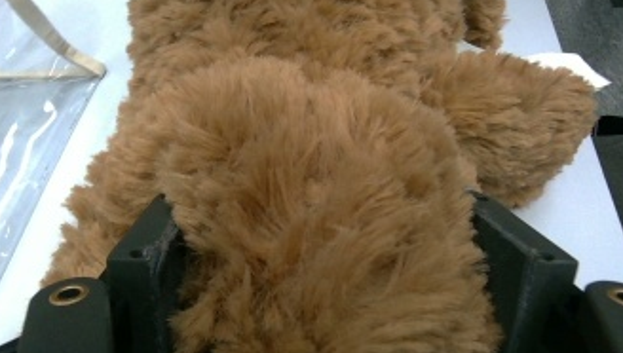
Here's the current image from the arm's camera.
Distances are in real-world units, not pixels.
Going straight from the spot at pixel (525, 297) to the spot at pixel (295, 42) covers 85 mm.
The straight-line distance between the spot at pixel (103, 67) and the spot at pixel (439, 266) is 295 mm.
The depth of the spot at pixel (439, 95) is 144 mm.
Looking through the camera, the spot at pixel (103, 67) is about 293 mm away.
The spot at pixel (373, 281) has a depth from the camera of 75 mm.
